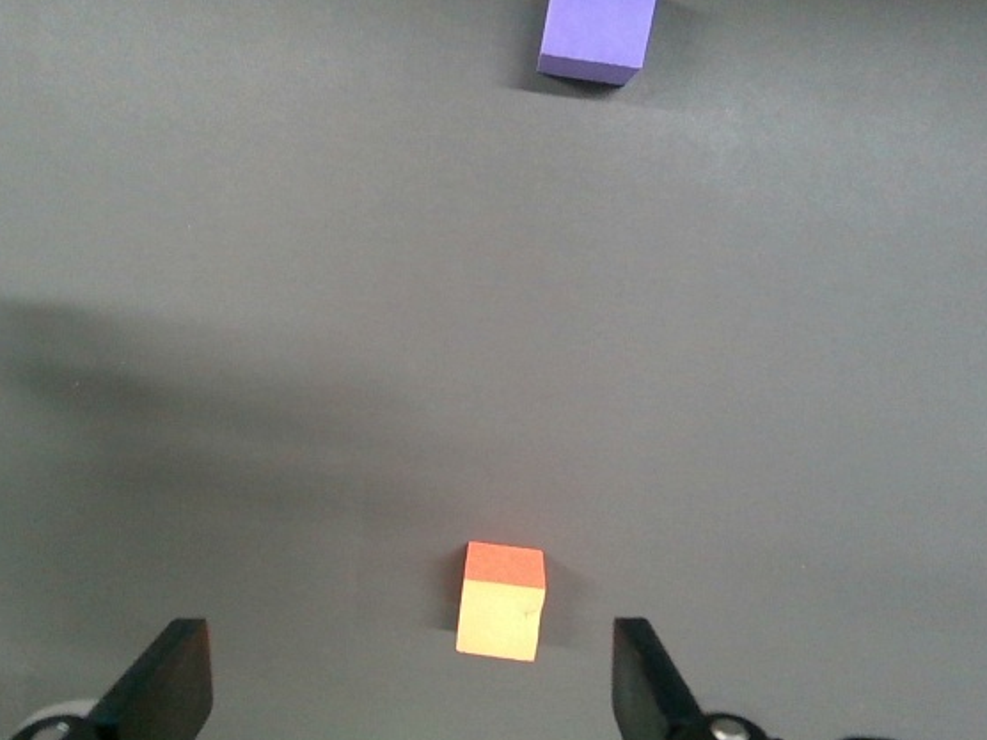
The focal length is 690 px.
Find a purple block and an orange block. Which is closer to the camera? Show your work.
Purple block: pixel (599, 23), depth ≈ 40.6 cm
Orange block: pixel (503, 582), depth ≈ 50.2 cm
Comparison: 40.6 < 50.2
Closer: purple block
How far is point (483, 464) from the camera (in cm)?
54.0
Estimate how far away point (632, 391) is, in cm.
51.6
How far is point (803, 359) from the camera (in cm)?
50.0
